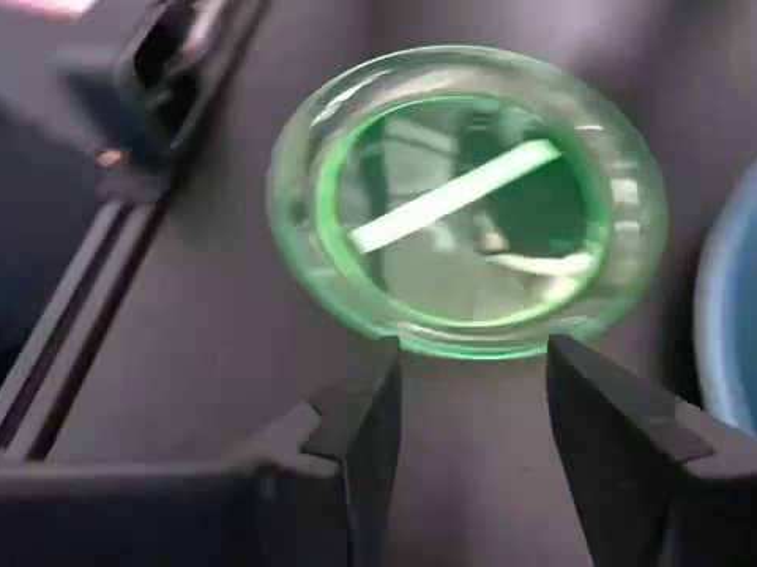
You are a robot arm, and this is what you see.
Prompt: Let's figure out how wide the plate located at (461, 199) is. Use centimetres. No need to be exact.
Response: 17

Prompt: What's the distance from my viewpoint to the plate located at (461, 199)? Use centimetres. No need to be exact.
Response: 23

